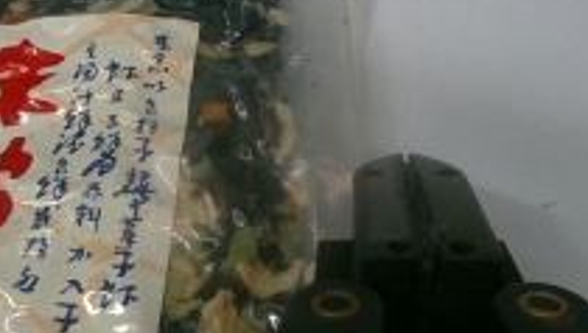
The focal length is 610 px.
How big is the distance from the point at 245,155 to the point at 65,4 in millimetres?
68

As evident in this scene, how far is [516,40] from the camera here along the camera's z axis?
140 mm

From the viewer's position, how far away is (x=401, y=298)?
7.7 centimetres

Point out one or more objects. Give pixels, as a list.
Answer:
- bag (15, 211)

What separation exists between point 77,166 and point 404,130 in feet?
0.220

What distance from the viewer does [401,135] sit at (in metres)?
0.133

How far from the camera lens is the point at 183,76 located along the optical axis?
0.343 feet

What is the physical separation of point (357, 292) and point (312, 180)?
0.037 meters

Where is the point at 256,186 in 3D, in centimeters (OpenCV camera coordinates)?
(-0.6, 0.3, 9.8)

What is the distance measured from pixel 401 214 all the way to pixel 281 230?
2.0 centimetres

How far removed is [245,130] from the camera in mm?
104

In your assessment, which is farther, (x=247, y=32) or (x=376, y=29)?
(x=376, y=29)

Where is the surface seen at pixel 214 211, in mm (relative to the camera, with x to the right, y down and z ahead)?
(-12, 7, 95)

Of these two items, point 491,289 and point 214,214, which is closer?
point 491,289

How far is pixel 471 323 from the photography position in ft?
0.248

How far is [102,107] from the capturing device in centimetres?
11.1

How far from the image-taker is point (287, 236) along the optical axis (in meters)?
0.096
